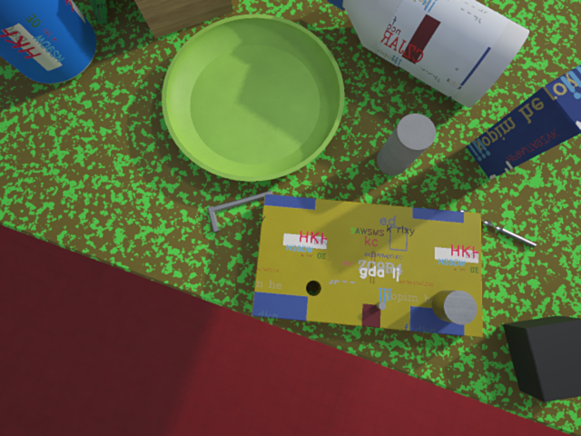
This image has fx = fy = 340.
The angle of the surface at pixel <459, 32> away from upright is 65°.
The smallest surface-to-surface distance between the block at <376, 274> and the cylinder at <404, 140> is 2.8 centimetres.
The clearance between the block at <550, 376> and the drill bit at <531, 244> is 4.8 centimetres.
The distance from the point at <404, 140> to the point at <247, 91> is 13.1 centimetres.
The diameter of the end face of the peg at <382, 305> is 0.5 centimetres.
